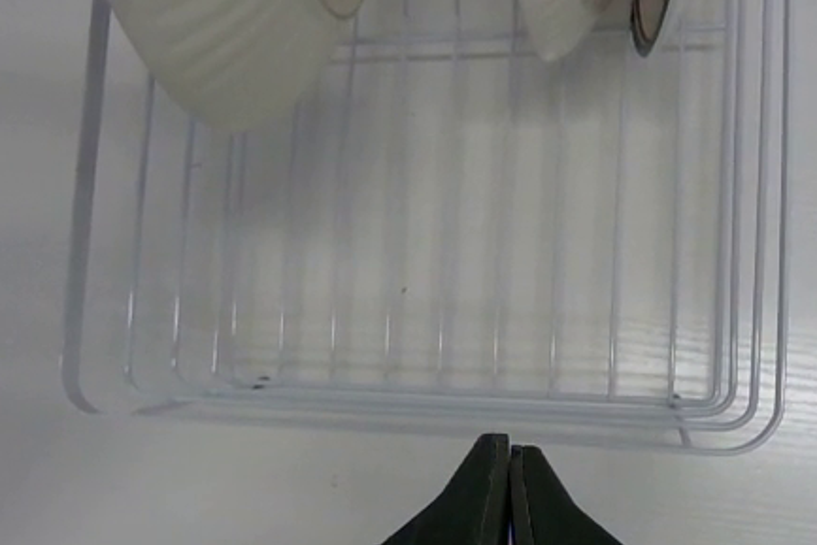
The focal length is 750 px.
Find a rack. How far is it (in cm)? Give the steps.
Pixel: (480, 238)
Edges: (77, 167), (783, 172)
Size in the image = sqrt((783 - 77)^2 + (172 - 167)^2) = 706 px
Real size: about 41.9 cm
Distance from the camera = focal length * real size / size in the image = 750 * 41.9 / 706 = 44.5 cm
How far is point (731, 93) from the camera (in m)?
0.392
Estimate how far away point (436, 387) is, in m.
0.408
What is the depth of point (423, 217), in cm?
41.8
